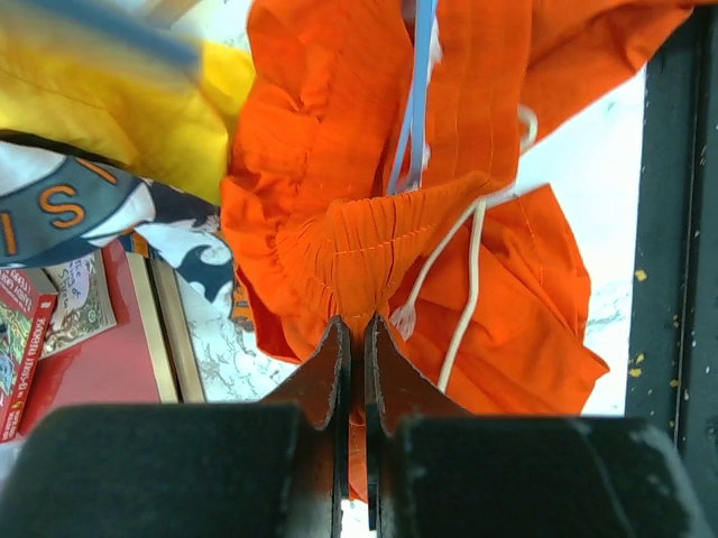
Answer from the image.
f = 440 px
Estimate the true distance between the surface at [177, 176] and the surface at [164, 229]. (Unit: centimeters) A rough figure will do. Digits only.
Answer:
4
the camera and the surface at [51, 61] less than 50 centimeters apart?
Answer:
Yes.
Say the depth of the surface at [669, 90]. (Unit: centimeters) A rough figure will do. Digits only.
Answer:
24
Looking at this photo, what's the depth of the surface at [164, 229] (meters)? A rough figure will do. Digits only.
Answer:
0.31
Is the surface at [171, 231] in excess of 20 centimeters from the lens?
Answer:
Yes.
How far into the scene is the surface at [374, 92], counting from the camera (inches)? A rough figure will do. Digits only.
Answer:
11
